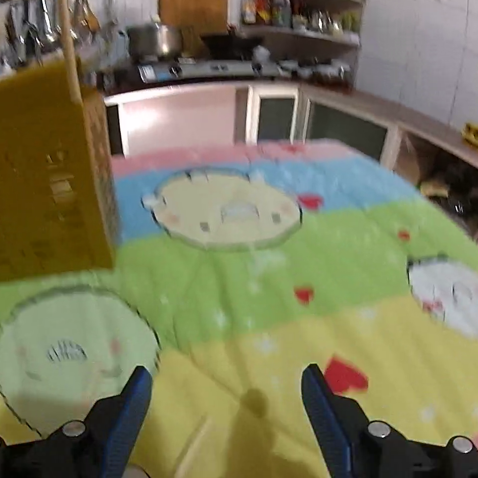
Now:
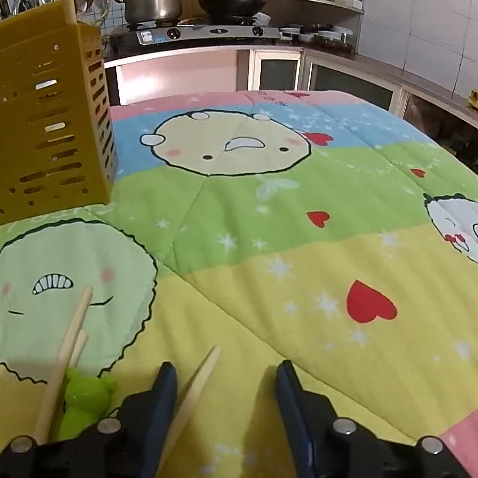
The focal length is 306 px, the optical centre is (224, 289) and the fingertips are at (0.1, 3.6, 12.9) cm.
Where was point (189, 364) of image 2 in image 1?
[186, 429]
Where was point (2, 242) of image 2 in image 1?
[14, 301]
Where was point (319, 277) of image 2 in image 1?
[301, 352]
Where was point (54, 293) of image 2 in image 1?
[68, 360]
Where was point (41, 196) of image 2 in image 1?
[50, 260]
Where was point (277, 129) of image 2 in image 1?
[270, 194]
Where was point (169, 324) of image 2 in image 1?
[170, 394]
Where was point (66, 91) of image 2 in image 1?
[71, 164]
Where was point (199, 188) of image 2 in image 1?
[196, 261]
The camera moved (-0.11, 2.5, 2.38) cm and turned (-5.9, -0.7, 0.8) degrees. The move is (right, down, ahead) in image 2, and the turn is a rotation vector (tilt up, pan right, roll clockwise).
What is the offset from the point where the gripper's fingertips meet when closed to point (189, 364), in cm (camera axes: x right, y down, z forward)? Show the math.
Same point in image 1: (186, 429)
Lens distortion: too large to triangulate
Depth ≈ 12.5 cm
Right of the camera ≈ -1.5 cm
Down from the camera ≈ 3.2 cm
Offset = (right, down, depth) − fingertips = (-1.5, 3.2, 12.5) − (0.1, 3.6, 12.9) = (-1.6, -0.4, -0.4) cm
Would the fingertips close on that exact spot? yes
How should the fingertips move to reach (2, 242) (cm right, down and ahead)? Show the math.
Same point in image 1: (14, 301)
Lens distortion: too large to triangulate
Depth ≈ 17.0 cm
Right of the camera ≈ -15.6 cm
Down from the camera ≈ -3.3 cm
Offset = (right, down, depth) − fingertips = (-15.6, -3.3, 17.0) − (0.1, 3.6, 12.9) = (-15.7, -6.9, 4.1) cm
Would the fingertips close on that exact spot? no
